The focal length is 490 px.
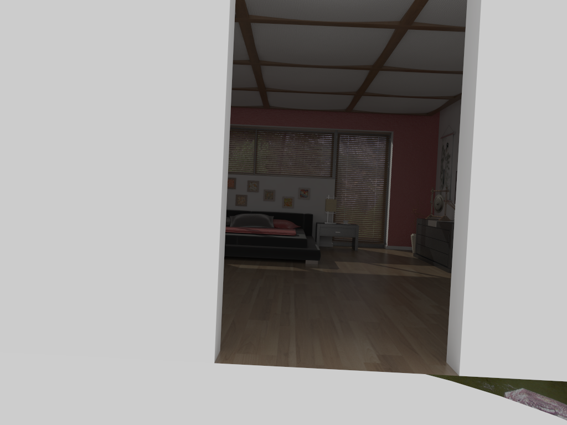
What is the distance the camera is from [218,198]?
2390 millimetres

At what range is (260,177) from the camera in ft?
28.5

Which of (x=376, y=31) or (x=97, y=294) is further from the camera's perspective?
(x=376, y=31)

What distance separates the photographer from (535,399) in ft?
43.7

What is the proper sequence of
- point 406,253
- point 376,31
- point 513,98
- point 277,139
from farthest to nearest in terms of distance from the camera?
point 277,139 → point 406,253 → point 376,31 → point 513,98

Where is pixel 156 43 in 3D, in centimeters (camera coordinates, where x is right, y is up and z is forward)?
(-61, 82, 237)

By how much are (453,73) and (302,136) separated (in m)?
3.60

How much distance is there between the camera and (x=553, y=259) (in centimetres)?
238

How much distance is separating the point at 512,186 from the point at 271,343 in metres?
1.52

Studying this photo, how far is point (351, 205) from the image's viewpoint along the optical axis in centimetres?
901

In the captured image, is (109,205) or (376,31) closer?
(109,205)

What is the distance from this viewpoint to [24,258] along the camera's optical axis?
241 cm

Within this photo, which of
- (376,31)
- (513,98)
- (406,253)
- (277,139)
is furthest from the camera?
(277,139)

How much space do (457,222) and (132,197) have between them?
1.64 meters

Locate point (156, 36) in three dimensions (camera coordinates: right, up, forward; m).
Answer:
(-0.61, 0.85, 2.37)

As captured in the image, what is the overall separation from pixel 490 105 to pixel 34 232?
2.30 meters

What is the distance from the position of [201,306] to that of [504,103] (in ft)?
5.79

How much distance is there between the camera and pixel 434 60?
5070mm

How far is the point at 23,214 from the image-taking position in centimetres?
241

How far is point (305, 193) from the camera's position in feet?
28.5

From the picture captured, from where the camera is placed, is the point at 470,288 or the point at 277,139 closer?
the point at 470,288

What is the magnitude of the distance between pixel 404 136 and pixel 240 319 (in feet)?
20.7

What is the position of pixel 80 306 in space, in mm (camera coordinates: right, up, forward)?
(-998, -462, 2415)
